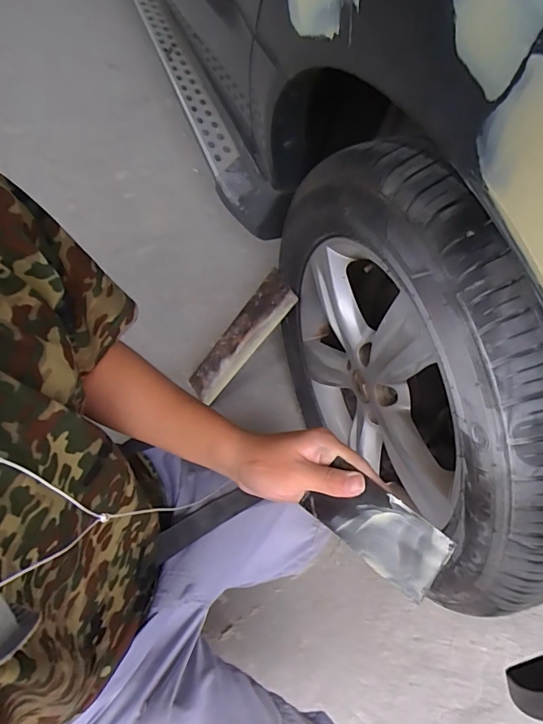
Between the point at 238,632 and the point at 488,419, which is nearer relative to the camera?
the point at 488,419

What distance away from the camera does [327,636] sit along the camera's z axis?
32.23 inches

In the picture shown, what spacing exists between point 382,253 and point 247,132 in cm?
65.4

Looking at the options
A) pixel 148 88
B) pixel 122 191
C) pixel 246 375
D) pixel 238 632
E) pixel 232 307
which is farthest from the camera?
pixel 148 88

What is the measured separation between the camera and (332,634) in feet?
2.69

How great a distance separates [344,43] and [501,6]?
0.567ft

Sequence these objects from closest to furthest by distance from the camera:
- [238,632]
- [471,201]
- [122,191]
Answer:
[471,201] < [238,632] < [122,191]

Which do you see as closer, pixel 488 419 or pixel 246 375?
pixel 488 419

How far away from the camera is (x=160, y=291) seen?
47.76 inches

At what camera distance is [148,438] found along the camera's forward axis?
0.47 metres

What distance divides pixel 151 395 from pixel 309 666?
0.64 metres

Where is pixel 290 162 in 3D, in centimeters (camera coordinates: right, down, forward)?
(3.4, -34.6, 77.9)

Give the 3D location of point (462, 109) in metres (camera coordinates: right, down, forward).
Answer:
(0.121, -0.160, 0.285)

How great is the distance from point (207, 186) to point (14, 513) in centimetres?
128.0

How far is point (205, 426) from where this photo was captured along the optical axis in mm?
426

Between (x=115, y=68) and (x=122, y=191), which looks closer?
(x=122, y=191)

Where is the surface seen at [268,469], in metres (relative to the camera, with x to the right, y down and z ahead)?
(-0.003, 0.091, 0.378)

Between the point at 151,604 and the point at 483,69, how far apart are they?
57.9 cm

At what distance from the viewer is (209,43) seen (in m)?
1.00

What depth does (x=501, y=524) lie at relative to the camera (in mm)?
442

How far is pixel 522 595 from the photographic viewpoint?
1.542 ft

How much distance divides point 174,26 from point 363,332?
1078 mm

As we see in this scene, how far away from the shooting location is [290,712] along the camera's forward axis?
553mm
